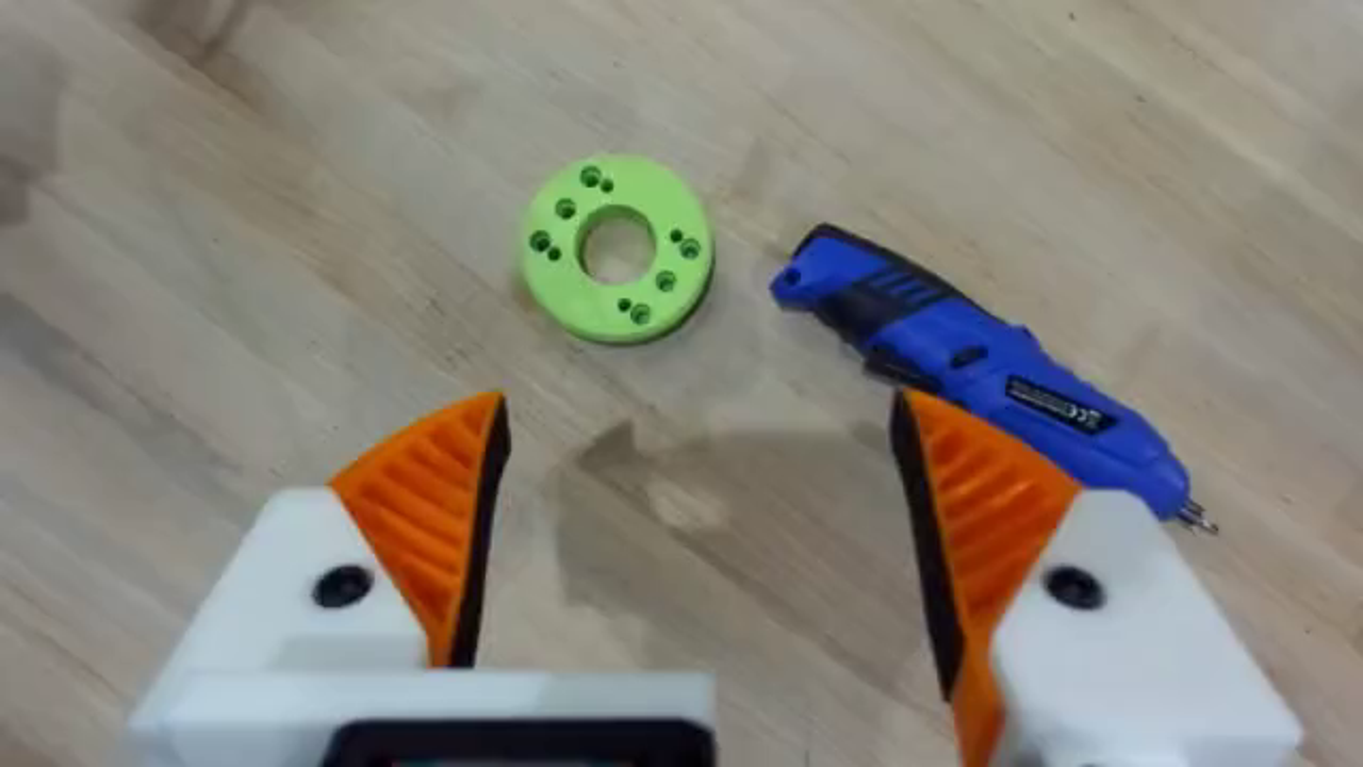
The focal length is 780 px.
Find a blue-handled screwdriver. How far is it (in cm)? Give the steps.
Pixel: (980, 382)
Endpoints: (790, 263), (1186, 475)
Size in pixels = √((1186 - 790)² + (475 - 263)²) = 449 px
Physical size ≈ 19.4 cm
Depth = focal length × physical size / size in pixels = 780 × 19.4 / 449 = 33.7 cm
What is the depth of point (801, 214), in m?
0.385
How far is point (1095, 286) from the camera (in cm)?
38.5
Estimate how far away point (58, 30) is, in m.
0.385
